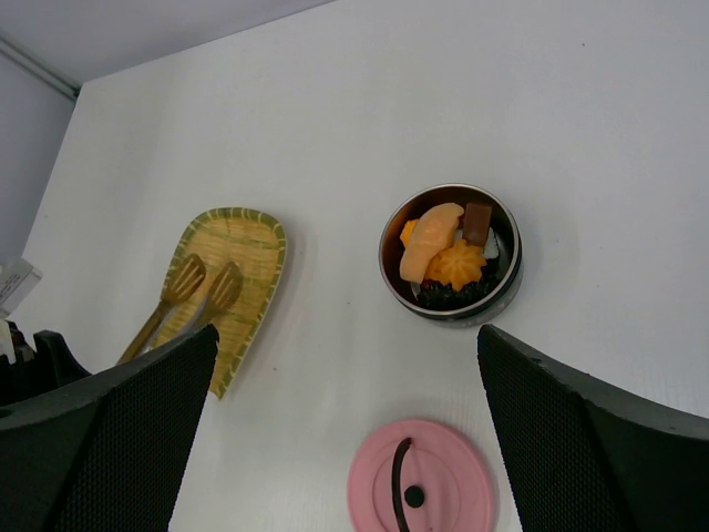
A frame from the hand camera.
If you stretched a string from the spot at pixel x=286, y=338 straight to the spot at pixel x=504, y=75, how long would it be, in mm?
369 millimetres.
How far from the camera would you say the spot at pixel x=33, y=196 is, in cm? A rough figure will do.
83 centimetres.
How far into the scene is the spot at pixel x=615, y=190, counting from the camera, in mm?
380 millimetres.
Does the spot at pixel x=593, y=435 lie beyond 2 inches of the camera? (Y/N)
Y.
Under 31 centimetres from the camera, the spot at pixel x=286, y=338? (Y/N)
N.
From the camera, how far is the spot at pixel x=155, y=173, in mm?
666 millimetres.
